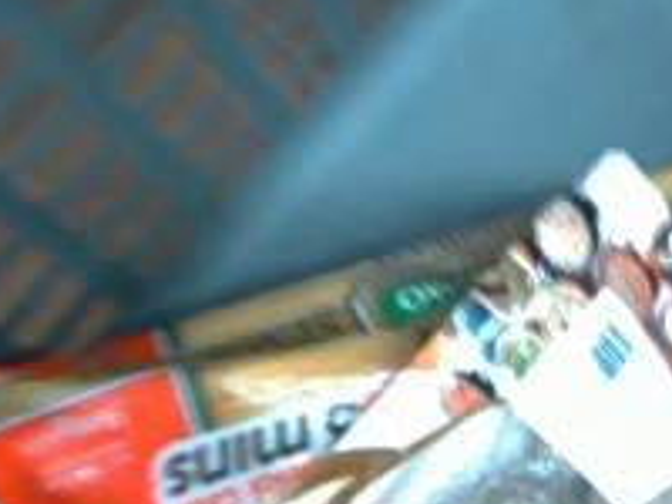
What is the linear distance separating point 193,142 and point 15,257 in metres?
0.062

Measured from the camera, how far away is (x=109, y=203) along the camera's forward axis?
12.88 inches

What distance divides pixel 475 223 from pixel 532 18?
0.079 m

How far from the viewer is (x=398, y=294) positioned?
12.48 inches

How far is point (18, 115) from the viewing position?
27.6cm

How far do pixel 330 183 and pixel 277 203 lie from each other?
0.020 meters

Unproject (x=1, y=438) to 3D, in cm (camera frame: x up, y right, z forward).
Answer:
(-4.8, -8.3, 29.1)

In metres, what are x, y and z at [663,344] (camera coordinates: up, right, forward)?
(-0.024, 0.086, 0.275)

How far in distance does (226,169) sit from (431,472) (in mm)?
133

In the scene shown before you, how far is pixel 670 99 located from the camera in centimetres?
37.9

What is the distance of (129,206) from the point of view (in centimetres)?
33.4

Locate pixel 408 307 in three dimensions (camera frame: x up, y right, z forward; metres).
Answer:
(-0.016, 0.021, 0.311)

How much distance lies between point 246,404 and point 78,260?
0.076 m

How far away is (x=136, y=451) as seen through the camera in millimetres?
286

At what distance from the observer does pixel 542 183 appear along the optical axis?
37.8 centimetres

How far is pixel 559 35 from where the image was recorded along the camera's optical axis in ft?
1.278

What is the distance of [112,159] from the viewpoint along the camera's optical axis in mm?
313

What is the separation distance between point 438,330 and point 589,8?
171 millimetres
